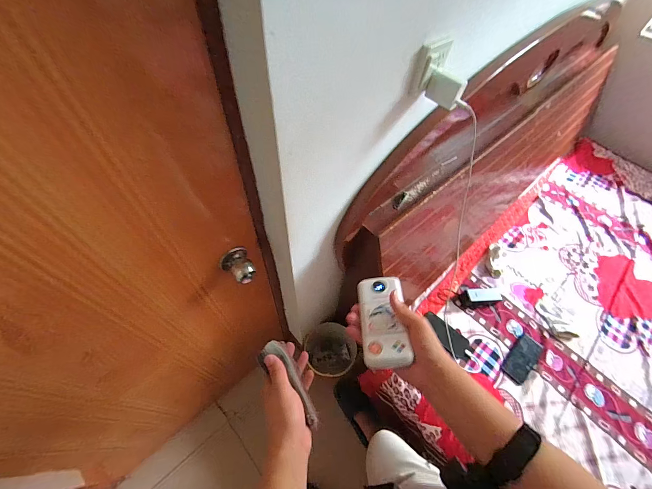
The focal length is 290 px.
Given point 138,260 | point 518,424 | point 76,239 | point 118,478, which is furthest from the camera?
point 118,478

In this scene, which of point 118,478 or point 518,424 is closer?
point 518,424

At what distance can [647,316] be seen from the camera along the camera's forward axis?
107.5cm

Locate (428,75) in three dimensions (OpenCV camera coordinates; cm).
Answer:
(19.0, -31.5, 54.2)

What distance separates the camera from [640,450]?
84.7 cm

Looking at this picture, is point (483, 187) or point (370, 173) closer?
point (370, 173)

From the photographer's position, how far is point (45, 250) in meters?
0.389

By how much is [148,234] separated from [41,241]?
4.98 inches

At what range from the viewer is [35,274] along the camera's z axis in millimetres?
401

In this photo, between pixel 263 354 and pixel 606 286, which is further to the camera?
pixel 606 286

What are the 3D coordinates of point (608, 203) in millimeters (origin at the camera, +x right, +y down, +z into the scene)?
(1314, -190, 1353)

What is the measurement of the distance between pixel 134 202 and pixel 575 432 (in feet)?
4.143

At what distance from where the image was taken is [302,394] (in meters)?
0.413

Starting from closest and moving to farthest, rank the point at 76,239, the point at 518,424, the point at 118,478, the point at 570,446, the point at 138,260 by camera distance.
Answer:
1. the point at 518,424
2. the point at 76,239
3. the point at 138,260
4. the point at 570,446
5. the point at 118,478

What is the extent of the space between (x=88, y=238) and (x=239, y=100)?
293mm

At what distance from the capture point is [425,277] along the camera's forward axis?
102.6cm

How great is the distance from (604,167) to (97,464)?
2.599 metres

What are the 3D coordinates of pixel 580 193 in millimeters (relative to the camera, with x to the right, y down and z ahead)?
(1209, -241, 1383)

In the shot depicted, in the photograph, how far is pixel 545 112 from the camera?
1.080 m

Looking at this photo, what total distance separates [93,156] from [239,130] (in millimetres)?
195

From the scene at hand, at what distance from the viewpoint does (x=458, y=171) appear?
0.868m

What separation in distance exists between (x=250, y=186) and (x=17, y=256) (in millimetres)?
338

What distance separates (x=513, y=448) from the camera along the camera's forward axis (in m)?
0.330
